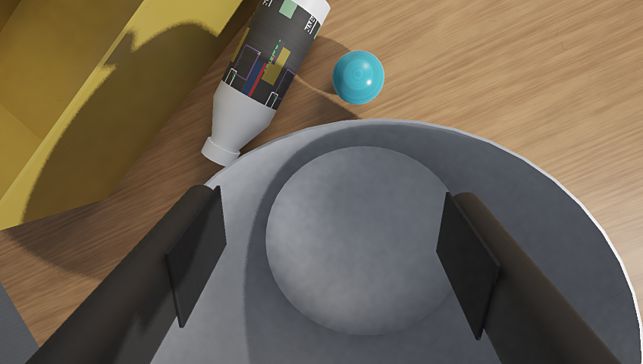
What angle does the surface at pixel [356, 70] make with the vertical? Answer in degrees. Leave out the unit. 81
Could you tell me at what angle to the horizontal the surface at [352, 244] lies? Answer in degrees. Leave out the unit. 0
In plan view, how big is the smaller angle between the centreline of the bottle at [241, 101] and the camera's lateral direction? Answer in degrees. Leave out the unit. 60
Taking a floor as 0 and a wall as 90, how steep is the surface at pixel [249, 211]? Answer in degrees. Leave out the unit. 78
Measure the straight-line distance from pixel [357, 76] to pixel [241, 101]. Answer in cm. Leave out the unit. 9.1
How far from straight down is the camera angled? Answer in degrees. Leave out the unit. 11
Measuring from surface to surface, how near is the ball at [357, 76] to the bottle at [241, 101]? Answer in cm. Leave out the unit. 2.5
